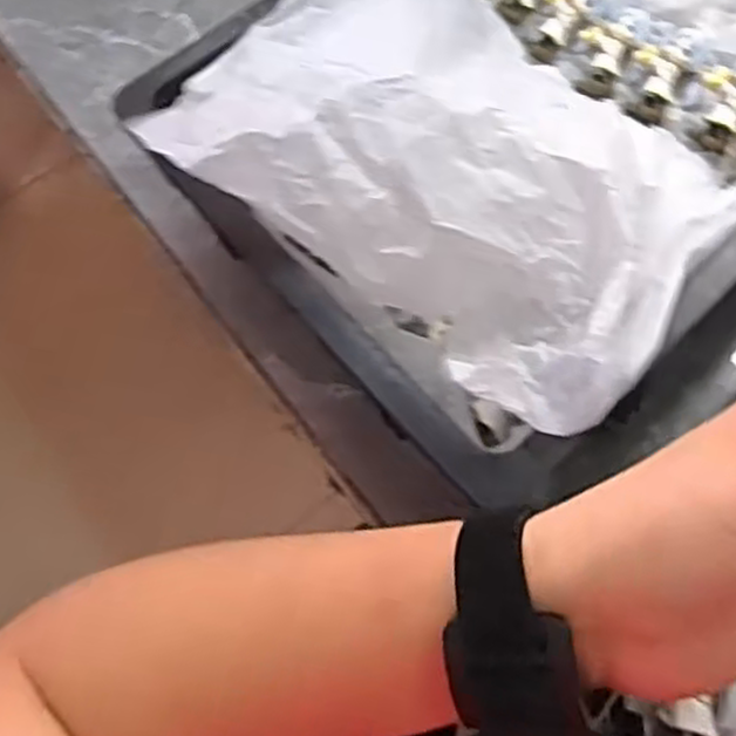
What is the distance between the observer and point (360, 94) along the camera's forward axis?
378mm

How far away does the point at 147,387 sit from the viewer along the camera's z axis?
5.957 feet

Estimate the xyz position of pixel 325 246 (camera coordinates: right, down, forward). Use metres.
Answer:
(-0.019, -0.057, 0.382)

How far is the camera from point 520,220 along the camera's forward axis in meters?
0.37

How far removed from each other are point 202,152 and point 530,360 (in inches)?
6.86

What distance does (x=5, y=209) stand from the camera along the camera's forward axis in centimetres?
168.0

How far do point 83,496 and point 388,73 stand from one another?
1.60 metres

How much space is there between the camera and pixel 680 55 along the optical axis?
46.8cm

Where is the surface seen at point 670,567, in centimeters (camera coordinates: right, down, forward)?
(7.7, 4.7, 23.0)

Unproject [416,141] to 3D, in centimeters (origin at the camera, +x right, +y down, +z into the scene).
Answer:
(2.1, -10.2, 36.6)

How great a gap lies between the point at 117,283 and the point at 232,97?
1.41m

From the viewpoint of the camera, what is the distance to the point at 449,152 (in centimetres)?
36.7

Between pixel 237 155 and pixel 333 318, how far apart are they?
8.7 centimetres

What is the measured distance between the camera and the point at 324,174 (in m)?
0.38

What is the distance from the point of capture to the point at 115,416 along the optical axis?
1.81m

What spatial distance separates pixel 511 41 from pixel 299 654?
1.258ft

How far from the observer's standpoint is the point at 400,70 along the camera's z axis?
1.234ft

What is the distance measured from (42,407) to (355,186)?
1.54m
